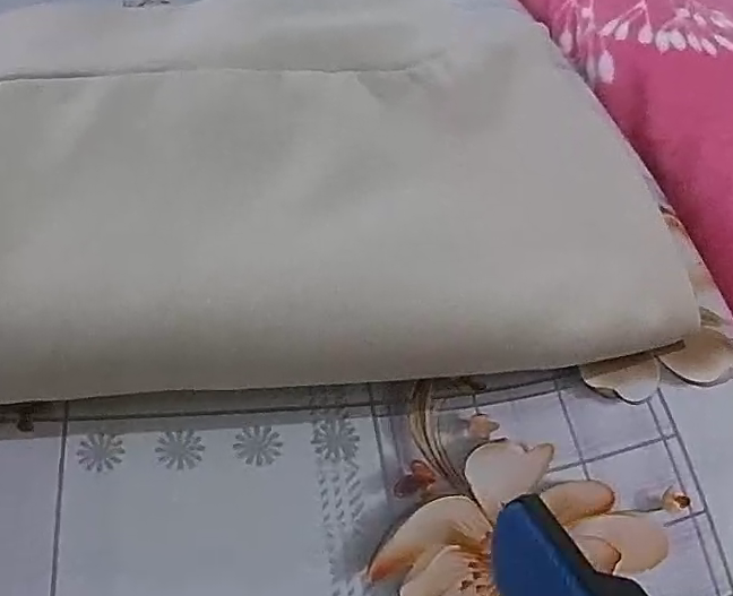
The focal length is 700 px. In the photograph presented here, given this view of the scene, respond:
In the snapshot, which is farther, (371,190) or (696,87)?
(696,87)

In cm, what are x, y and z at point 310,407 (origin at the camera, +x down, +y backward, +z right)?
(3.5, -22.1, -1.7)

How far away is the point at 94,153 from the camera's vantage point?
0.738ft

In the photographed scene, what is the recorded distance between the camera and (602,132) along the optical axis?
279 millimetres

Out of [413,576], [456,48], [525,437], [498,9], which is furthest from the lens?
[498,9]

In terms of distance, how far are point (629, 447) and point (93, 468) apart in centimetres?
17.0

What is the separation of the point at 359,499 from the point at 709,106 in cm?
28.4

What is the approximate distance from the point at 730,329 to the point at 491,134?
123mm

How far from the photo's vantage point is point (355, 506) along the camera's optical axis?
200mm

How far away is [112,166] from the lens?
0.731 ft

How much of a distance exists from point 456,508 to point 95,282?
0.415ft

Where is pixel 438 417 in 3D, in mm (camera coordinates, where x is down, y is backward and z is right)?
(38, -224, 24)

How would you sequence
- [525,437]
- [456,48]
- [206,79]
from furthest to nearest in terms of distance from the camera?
[456,48] > [206,79] > [525,437]

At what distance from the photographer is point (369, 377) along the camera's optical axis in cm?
21.5

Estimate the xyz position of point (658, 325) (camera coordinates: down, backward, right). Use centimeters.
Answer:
(0.8, -22.7, 10.2)

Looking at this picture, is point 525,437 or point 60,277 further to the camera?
point 525,437

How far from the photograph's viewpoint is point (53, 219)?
0.201 m

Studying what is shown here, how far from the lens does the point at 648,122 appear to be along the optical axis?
347 millimetres

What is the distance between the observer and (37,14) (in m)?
0.292

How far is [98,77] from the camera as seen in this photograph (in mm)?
252

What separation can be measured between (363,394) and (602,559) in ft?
0.307

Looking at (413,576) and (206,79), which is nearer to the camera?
(413,576)

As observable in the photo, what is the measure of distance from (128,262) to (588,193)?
0.170m
